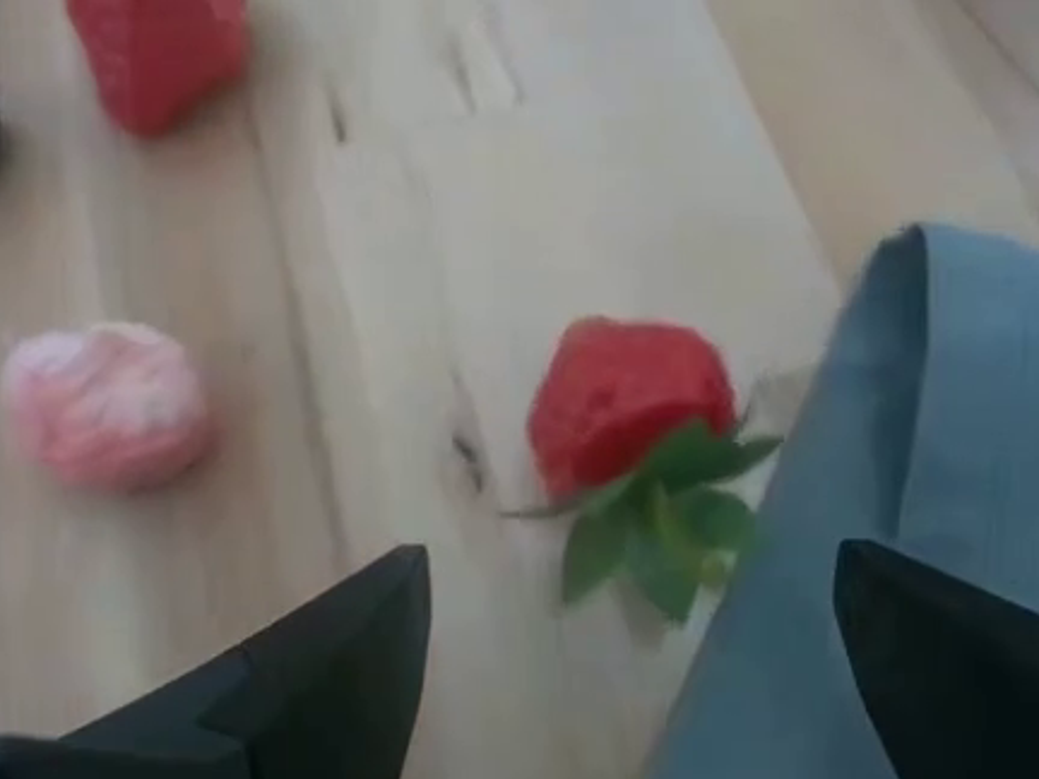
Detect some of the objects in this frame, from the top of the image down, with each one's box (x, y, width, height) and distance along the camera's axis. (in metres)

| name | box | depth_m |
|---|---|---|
| red strawberry | [67, 0, 183, 137] | 0.142 |
| red strawberry | [527, 317, 209, 183] | 0.112 |
| pink ball | [2, 322, 214, 168] | 0.115 |

